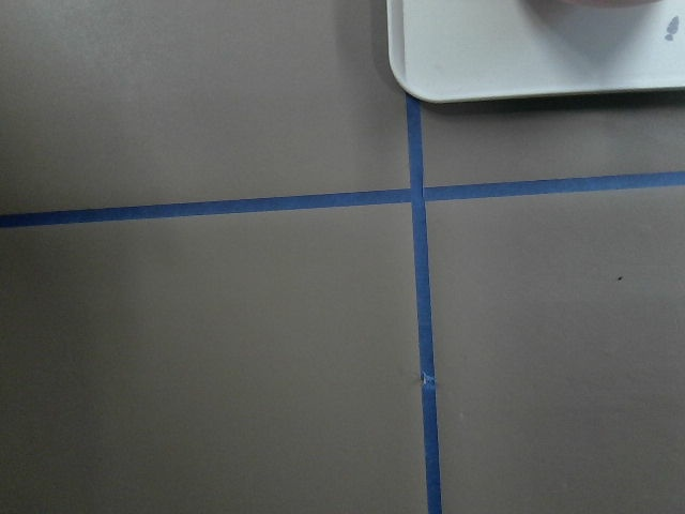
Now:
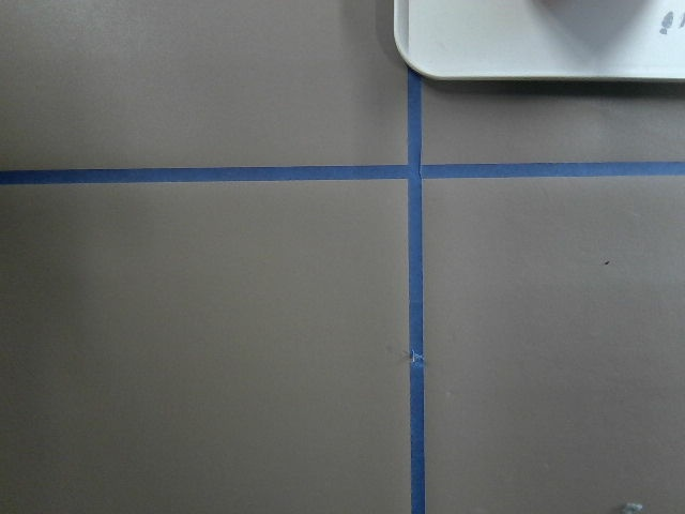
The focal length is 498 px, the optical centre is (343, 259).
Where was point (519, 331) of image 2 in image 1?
[531, 350]
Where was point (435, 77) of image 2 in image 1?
[433, 101]
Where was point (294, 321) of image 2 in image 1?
[306, 347]
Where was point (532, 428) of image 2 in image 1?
[548, 448]
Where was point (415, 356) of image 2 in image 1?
[426, 378]
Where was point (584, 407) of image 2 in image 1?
[602, 426]
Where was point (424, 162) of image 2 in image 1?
[426, 185]
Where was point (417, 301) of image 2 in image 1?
[426, 323]
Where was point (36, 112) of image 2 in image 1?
[55, 157]
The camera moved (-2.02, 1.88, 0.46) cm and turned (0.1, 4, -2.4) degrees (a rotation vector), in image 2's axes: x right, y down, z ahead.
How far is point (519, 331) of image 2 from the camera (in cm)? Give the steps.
Same point in image 1: (531, 350)
Lens distortion: small
Without the rotation = (531, 350) rotated by (-0.1, -4, 2.4) degrees = (488, 356)
Parallax in x = 488 - 519 = -31 px
Pixels from centre = 488 - 343 = 145 px
Depth = (focal length * move right - pixels from centre * move ahead) / parallax = (498 * (-2.02) - 145 * 0.46) / (-31) = (-1005.96 - 66.7) / (-31) = -1072.66 / (-31) = 34.6 cm
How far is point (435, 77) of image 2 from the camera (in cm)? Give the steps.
Same point in image 1: (433, 101)
Lens distortion: small
Without the rotation = (433, 101) rotated by (-0.1, -4, 2.4) degrees = (404, 107)
Parallax in x = 404 - 435 = -31 px
Pixels from centre = 404 - 343 = 61 px
Depth = (focal length * move right - pixels from centre * move ahead) / parallax = (498 * (-2.02) - 61 * 0.46) / (-31) = (-1005.96 - 28.06) / (-31) = -1034.02 / (-31) = 33.4 cm
